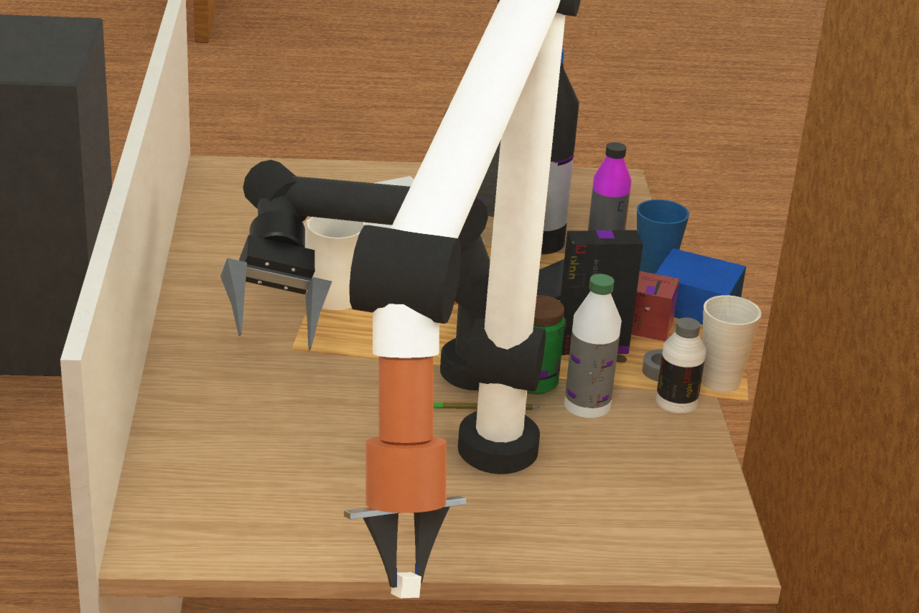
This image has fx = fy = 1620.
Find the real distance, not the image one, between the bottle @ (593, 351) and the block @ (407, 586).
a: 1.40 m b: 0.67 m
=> b
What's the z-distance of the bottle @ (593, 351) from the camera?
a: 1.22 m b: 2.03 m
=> b
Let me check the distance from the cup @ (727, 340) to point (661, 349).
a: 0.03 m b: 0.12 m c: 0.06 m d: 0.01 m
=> b
